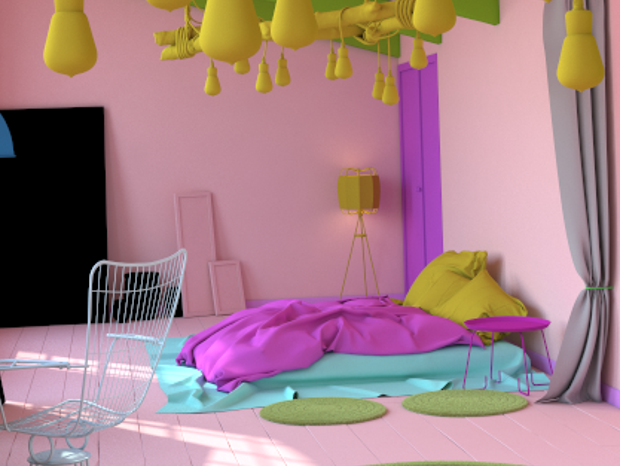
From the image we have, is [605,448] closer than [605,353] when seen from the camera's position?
Yes

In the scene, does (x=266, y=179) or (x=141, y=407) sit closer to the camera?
(x=141, y=407)

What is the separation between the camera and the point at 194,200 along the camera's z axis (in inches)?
544

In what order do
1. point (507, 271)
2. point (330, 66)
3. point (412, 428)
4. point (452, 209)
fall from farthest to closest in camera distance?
point (452, 209)
point (507, 271)
point (330, 66)
point (412, 428)

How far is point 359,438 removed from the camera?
7.81 metres

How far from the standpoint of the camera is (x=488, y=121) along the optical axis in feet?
36.0

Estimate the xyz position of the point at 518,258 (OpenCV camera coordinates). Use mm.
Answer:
(1626, 192, 10372)

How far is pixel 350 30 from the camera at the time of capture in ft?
28.1

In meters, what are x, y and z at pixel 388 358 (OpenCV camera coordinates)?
(0.57, 0.89, 9.63)

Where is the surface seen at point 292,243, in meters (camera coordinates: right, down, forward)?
(-0.19, 0.11, 14.11)

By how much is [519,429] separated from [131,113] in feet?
23.1

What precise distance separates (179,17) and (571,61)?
37.0ft

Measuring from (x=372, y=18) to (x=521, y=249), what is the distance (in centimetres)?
350

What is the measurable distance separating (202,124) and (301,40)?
11229mm

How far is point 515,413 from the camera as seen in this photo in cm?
838

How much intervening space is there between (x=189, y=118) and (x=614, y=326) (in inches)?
257

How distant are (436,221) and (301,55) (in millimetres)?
2467

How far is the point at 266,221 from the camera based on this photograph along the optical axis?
14.0 meters

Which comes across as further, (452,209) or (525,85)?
(452,209)

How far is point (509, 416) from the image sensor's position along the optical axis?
8.29m

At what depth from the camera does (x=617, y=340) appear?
8.45m

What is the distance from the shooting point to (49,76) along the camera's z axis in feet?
44.6

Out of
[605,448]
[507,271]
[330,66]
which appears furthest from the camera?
[507,271]
